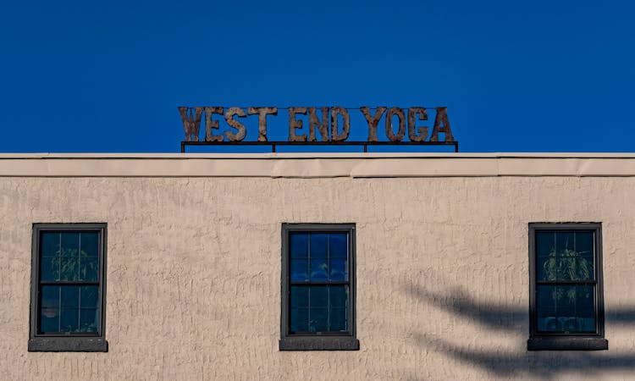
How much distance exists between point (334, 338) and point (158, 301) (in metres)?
2.88

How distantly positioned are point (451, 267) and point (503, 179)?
65.6 inches

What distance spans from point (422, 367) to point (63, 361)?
5.69 meters

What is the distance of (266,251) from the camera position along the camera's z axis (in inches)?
578

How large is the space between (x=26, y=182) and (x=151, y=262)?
2.43 metres

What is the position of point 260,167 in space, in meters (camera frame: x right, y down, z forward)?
(-0.93, -0.38, 14.84)

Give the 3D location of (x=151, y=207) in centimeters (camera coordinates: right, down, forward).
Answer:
(-269, 28, 1482)

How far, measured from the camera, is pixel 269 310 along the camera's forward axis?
14.6 metres

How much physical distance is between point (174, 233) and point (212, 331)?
1688 mm

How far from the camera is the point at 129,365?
14570 millimetres

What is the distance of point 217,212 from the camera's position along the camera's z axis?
1478 cm

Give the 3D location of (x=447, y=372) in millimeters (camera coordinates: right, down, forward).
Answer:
(2062, 2895, 14547)

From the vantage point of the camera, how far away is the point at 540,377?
1458 centimetres

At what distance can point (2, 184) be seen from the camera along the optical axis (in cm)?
1489

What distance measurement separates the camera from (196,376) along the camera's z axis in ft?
47.8

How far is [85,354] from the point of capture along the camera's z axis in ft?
47.8

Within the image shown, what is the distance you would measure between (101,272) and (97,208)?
102 cm

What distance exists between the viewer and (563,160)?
48.9 feet
